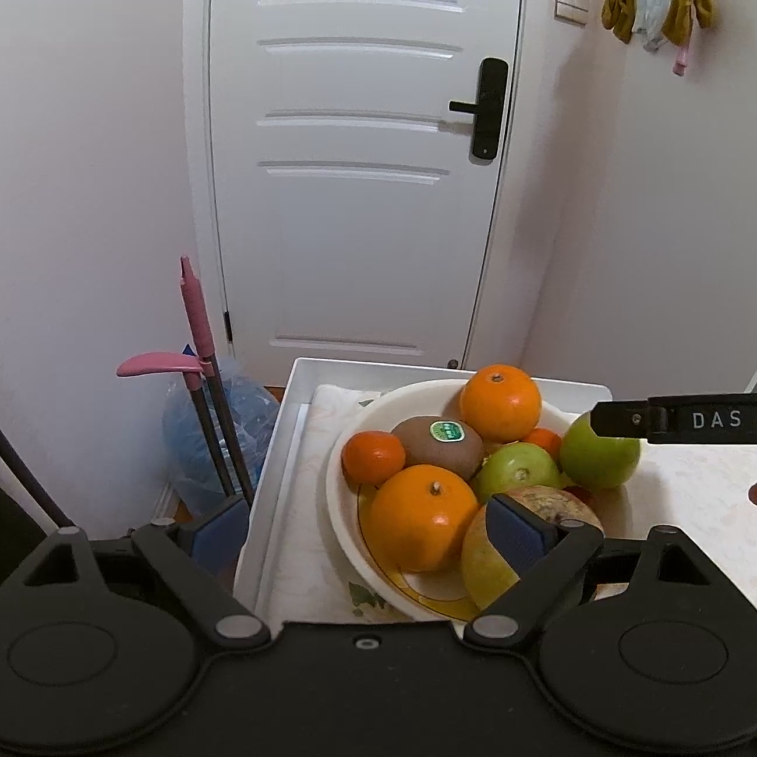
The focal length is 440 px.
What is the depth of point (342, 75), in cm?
81.7
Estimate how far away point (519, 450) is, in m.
0.245
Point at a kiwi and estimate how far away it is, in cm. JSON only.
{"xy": [432, 440], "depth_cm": 26.5}
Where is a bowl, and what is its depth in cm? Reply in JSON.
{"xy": [400, 592], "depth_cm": 21.4}
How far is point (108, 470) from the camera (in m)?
0.772
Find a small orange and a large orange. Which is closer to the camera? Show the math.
Small orange: pixel (501, 400), depth: about 27.1 cm
Large orange: pixel (423, 510), depth: about 21.2 cm
Compare the depths: 21.2 < 27.1
Closer to the camera: large orange
